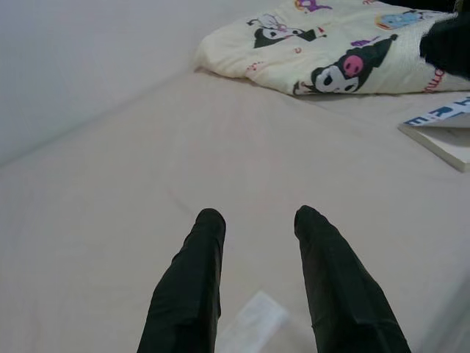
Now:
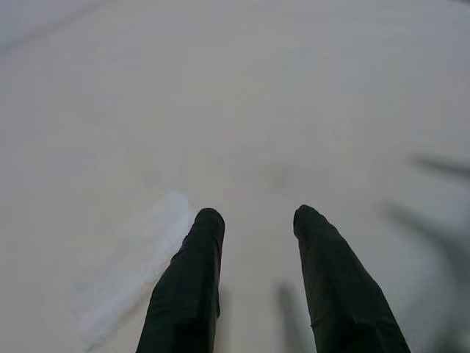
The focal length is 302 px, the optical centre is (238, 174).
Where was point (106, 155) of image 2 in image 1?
hidden
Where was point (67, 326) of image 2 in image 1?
out of view
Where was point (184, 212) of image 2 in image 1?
[257, 296]
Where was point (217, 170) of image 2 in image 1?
[273, 267]
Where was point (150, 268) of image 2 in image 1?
[243, 332]
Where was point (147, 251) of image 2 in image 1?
[238, 320]
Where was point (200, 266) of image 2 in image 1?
on the gripper
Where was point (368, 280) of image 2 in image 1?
on the gripper
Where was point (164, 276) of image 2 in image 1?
on the gripper
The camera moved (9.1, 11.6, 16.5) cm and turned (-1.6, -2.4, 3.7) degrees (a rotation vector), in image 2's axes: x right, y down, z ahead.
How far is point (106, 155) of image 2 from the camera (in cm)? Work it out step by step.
In image 1: hidden, so can't triangulate
Depth by eye ≈ 30.9 cm
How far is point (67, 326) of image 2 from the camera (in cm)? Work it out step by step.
In image 1: out of view, so can't triangulate
Depth by eye ≈ 18.5 cm
